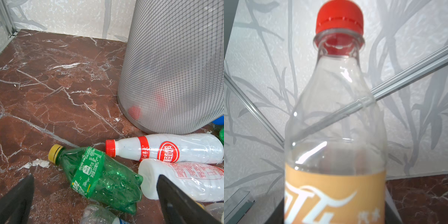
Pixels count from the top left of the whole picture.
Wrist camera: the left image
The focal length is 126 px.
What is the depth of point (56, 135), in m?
0.268
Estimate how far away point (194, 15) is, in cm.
14.0
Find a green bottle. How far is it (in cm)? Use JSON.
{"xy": [101, 174], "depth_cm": 19.8}
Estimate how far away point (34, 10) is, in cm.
48.1
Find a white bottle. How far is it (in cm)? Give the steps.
Position in the image: (168, 148)
Endpoints: (105, 144), (223, 149)
Size in the image = √((223 - 105)² + (149 - 144)²) = 118 px
Real size ≈ 20.3 cm
Distance = focal length × real size / size in the image = 126 × 20.3 / 118 = 21.7 cm
